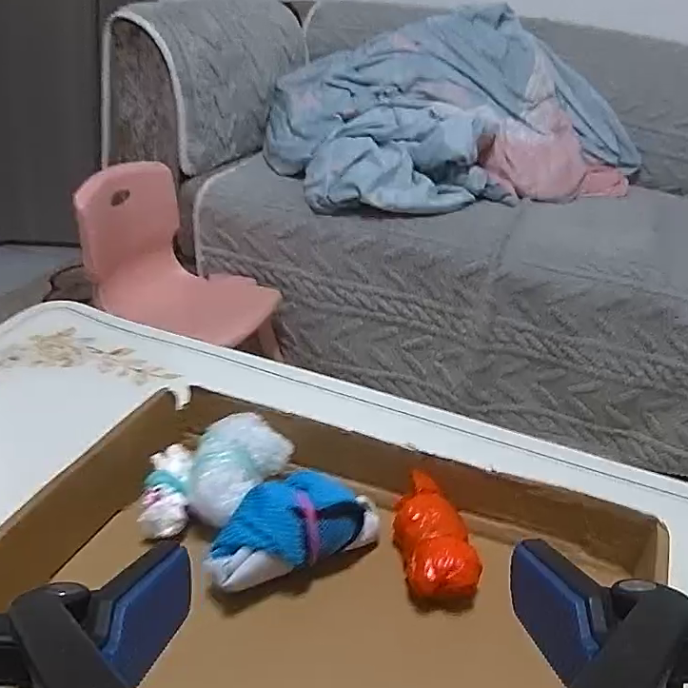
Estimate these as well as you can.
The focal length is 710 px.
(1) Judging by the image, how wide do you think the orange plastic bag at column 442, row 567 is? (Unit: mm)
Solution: Maybe 40 mm.
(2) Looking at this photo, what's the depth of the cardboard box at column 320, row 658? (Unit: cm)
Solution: 33.5 cm, roughly.
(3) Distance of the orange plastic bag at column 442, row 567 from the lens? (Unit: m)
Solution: It's 0.357 m away.
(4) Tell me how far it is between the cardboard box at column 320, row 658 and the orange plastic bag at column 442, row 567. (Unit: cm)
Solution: Roughly 7.8 cm.
